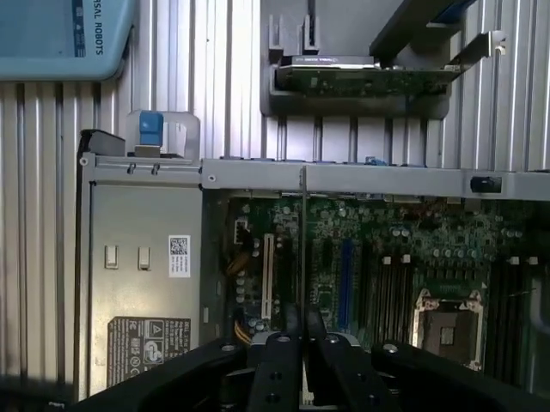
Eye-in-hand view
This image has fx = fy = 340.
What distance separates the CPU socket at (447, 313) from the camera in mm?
361
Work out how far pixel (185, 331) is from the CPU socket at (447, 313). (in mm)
289
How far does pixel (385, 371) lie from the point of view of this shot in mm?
98
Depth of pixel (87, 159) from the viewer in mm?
196
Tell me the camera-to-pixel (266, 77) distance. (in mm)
361
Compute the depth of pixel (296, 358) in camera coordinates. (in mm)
96
